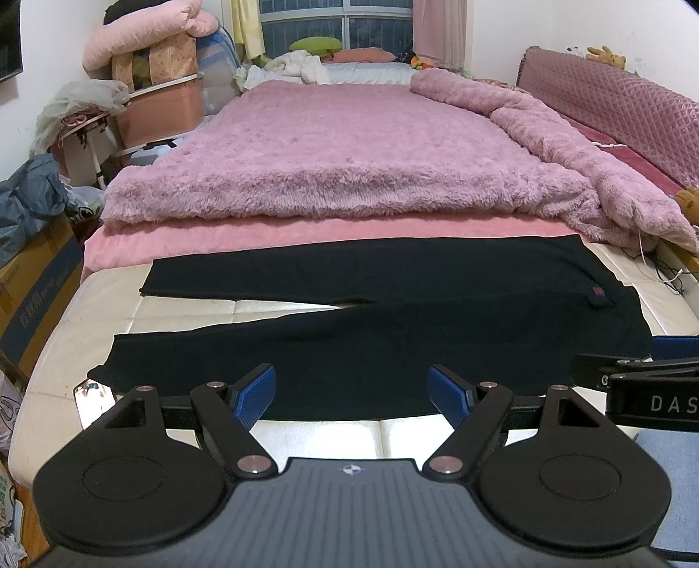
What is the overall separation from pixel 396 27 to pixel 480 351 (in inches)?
118.39

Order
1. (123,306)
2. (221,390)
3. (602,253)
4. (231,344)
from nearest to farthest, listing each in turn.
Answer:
(221,390) < (231,344) < (123,306) < (602,253)

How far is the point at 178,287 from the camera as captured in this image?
0.517 meters

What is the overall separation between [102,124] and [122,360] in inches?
69.38

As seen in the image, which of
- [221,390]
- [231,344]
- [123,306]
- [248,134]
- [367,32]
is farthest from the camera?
[367,32]

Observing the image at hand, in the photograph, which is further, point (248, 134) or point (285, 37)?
point (285, 37)

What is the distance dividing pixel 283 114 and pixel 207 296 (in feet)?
3.505

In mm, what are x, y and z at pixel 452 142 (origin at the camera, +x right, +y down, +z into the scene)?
(322, -476, 921)

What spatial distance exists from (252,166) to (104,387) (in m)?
0.521

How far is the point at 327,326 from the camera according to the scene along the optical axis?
1.437 feet

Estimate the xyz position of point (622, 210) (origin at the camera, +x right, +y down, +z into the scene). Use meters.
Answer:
(0.619, -0.185, 0.531)

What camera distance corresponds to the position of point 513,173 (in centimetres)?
67.6

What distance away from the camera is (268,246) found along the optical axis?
2.012ft

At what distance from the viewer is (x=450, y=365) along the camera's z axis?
0.396 metres

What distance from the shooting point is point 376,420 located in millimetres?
350

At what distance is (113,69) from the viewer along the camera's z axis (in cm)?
121.7

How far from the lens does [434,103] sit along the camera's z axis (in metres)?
1.505

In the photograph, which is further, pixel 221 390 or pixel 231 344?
pixel 231 344

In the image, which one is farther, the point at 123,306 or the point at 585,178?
the point at 585,178

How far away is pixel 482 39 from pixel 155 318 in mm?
2663

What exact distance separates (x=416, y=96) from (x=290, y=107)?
82.4cm

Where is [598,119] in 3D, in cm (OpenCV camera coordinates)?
(139.0, -96.8, 122.8)

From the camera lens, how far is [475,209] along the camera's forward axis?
66.2cm
